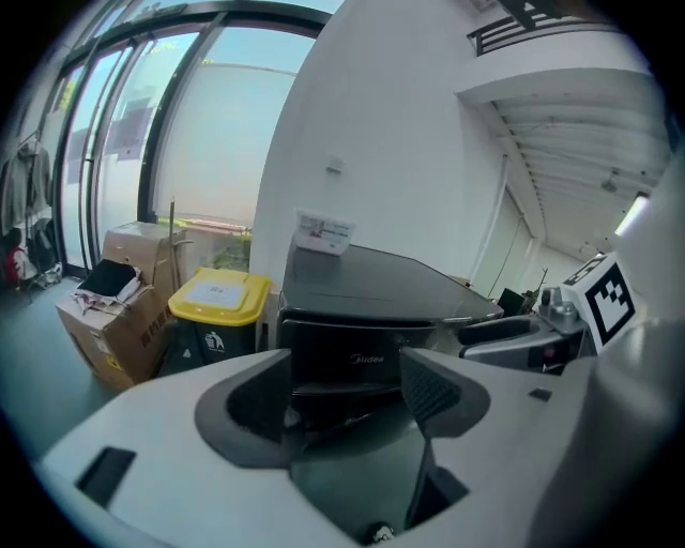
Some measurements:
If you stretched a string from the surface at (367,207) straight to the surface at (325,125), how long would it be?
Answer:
21.2 inches
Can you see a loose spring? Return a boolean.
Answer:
False
